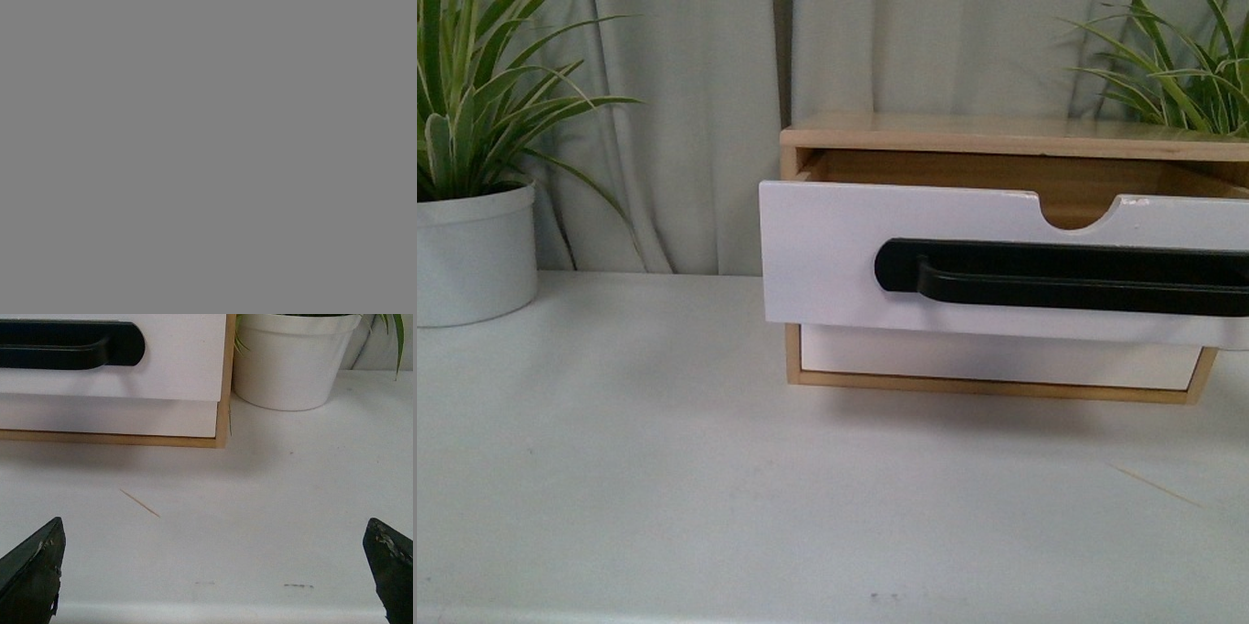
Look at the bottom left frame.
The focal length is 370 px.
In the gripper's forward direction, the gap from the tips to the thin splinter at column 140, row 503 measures 20 cm.
